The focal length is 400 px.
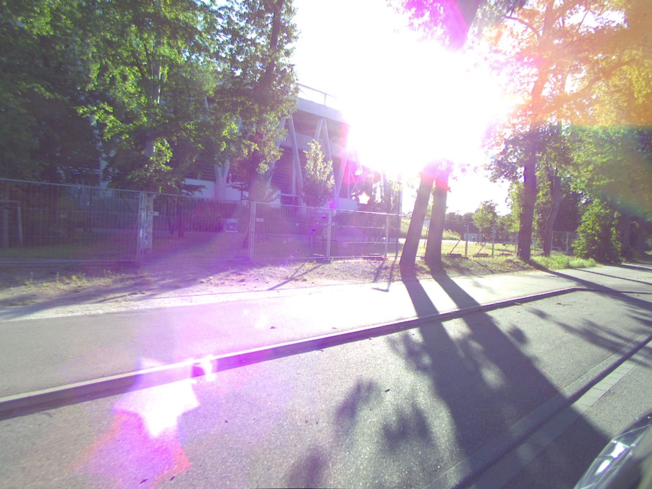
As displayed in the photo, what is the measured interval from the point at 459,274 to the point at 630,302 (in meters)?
4.38

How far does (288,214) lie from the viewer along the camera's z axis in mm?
60230

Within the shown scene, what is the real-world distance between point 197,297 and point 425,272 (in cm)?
833

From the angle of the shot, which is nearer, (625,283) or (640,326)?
(640,326)

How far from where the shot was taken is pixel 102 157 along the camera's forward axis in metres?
21.3

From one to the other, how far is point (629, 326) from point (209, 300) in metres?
7.45

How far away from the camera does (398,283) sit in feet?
34.5

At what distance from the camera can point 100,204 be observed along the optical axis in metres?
43.1

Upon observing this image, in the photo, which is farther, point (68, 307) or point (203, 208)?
point (203, 208)

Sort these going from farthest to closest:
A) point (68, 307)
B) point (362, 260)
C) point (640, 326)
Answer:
1. point (362, 260)
2. point (640, 326)
3. point (68, 307)

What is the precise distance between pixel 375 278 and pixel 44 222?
16874mm

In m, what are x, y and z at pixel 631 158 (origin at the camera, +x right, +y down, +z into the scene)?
(19.28, -5.28, 26.96)

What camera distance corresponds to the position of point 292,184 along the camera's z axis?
256 ft

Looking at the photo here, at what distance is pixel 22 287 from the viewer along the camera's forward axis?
6796 mm

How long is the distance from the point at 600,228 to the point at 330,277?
26528mm

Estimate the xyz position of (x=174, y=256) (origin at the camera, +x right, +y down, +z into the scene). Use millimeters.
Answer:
(-5201, 378, 13550)

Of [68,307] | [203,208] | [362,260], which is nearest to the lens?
[68,307]

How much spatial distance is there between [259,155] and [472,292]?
12650 mm

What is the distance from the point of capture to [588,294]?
37.5ft

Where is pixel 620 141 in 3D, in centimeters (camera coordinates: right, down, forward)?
(2011, -679, 2907)

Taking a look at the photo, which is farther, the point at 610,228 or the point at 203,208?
the point at 203,208

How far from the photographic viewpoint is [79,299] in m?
6.20

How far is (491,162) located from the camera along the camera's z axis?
22.0 metres
